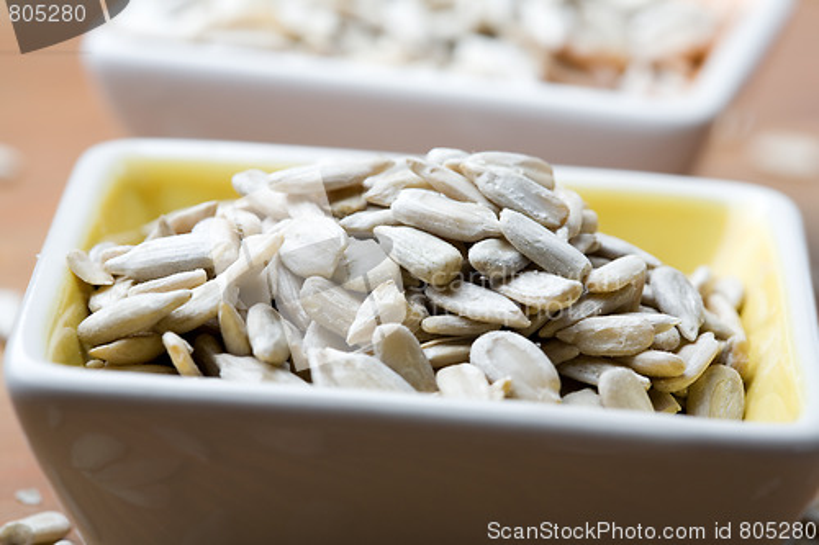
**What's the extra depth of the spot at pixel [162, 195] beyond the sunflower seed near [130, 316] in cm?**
3.3cm

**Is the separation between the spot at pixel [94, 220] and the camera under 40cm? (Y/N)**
Y

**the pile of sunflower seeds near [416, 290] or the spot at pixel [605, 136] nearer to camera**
the pile of sunflower seeds near [416, 290]

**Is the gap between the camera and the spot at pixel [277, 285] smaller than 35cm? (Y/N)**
Y

